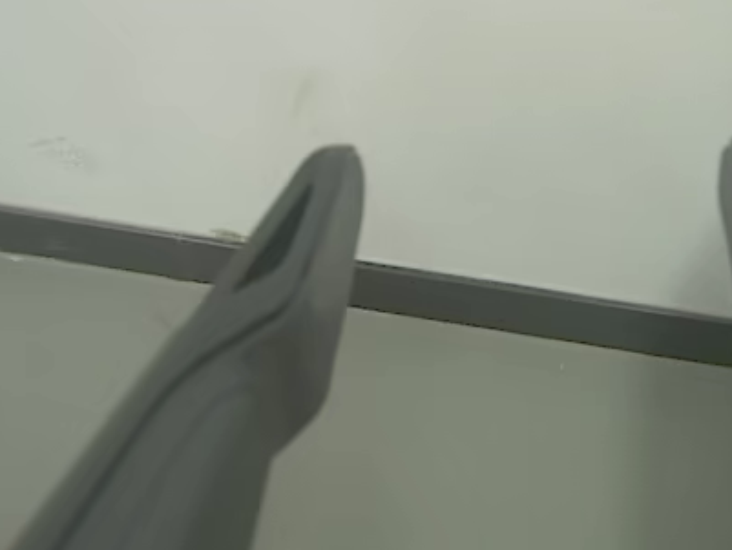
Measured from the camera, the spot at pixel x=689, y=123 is 18.5 inches away.
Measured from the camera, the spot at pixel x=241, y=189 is 24.0 inches away.
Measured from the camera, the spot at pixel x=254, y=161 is 23.2 inches away.
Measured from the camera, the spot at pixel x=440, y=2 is 18.0 inches away.
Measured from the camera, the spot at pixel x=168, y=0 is 20.1 inches away.
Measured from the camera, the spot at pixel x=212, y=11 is 20.0 inches away.
